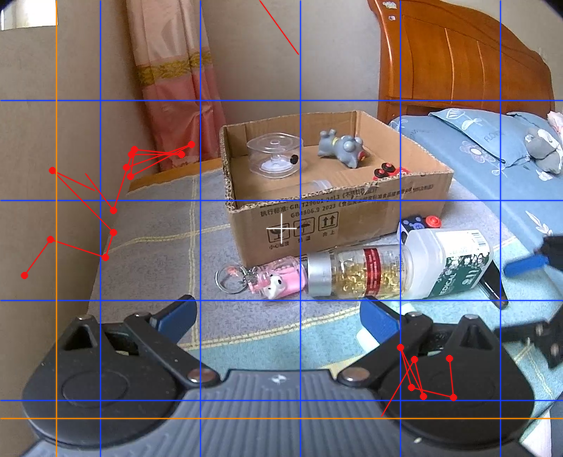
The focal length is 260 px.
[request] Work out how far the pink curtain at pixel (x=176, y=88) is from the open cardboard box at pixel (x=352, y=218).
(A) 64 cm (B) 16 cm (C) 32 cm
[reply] A
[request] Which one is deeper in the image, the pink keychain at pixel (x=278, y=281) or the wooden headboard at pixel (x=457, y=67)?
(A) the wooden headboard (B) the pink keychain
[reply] A
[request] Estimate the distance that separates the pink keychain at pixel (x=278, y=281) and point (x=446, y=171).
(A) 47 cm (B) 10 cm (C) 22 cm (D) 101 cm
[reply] C
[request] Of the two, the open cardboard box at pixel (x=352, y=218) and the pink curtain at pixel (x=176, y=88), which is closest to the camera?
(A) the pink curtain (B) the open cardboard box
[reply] B
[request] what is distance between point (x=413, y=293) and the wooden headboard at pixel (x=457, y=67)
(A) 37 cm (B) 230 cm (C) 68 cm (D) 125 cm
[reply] D
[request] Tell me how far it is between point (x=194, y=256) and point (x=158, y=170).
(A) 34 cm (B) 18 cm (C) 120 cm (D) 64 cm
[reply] D
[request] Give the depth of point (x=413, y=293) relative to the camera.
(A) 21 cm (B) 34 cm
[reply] A
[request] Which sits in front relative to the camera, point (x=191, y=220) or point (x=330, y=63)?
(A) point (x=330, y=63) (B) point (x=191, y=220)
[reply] B
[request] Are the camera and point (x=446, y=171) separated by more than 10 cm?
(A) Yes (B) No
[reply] A
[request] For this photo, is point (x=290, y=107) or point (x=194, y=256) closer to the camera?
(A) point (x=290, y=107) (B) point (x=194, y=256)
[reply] B
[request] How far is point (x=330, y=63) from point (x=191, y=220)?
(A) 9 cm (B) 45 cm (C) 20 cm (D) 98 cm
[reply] D
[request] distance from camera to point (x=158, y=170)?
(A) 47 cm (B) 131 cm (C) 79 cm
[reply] C
